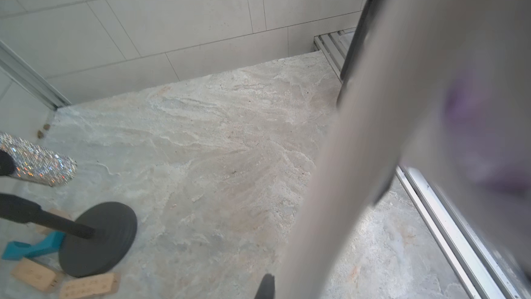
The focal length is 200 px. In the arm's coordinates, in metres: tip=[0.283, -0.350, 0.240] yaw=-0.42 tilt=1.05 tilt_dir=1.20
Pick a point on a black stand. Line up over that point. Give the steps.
Black stand: pixel (99, 237)
Going straight down, the gripper lands at: (297, 297)
Offset right in the picture ≈ -0.313 m
Offset up in the picture ≈ 0.078 m
Picture right, in the arm's axes = (cos(yaw), sin(yaw)) = (cos(-0.42), sin(-0.42)) = (0.913, -0.408)
Picture up, in the arm's axes = (-sin(yaw), cos(yaw)) = (0.408, 0.913)
Move = offset right × picture right + offset up × picture up = -0.313 × (0.913, -0.408) + 0.078 × (0.408, 0.913) = (-0.254, 0.199) m
Goal = tip + move = (0.283, -0.350) + (-0.254, 0.199) = (0.029, -0.151) m
Length of the move = √((-0.254)² + 0.199²) = 0.323 m
Lined up already (within 0.02 m)? 0.323 ≥ 0.02, so no
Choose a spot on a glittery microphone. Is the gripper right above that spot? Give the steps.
Glittery microphone: pixel (53, 171)
Going straight down, the gripper lands at: (297, 297)
Offset right in the picture ≈ -0.278 m
Offset up in the picture ≈ 0.116 m
Picture right, in the arm's axes = (cos(yaw), sin(yaw)) = (cos(-0.42), sin(-0.42)) = (0.913, -0.408)
Picture up, in the arm's axes = (-sin(yaw), cos(yaw)) = (0.408, 0.913)
Move = offset right × picture right + offset up × picture up = -0.278 × (0.913, -0.408) + 0.116 × (0.408, 0.913) = (-0.206, 0.219) m
Goal = tip + move = (0.283, -0.350) + (-0.206, 0.219) = (0.077, -0.131) m
Length of the move = √((-0.206)² + 0.219²) = 0.301 m
Lined up (within 0.02 m)? 0.301 ≥ 0.02, so no
